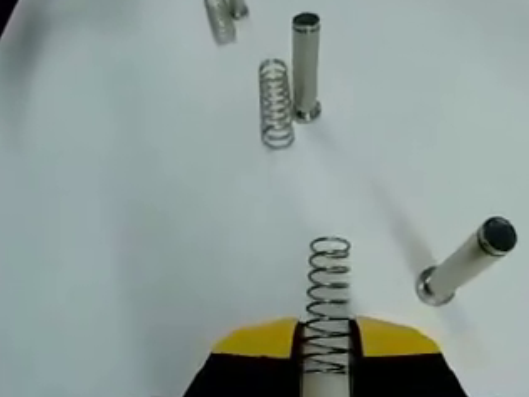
### Grasp planning: width of the spring @ (327,273)?
0.6 in.

